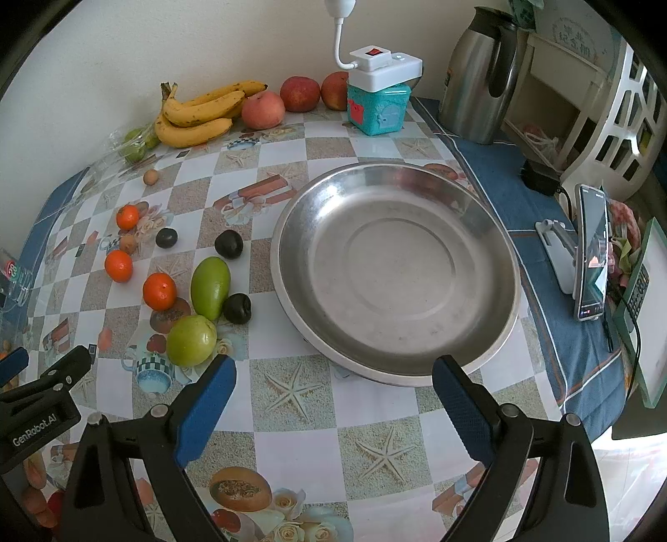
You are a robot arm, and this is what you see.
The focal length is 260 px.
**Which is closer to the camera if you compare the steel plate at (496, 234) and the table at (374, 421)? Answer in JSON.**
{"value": "table"}

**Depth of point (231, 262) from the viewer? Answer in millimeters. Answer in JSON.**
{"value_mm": 246}

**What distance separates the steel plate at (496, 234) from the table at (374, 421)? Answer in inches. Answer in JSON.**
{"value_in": 8.6}

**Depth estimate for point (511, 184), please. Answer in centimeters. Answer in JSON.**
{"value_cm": 30.9}

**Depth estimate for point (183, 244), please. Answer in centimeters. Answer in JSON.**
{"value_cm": 25.7}

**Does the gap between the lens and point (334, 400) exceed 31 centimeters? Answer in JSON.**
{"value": false}

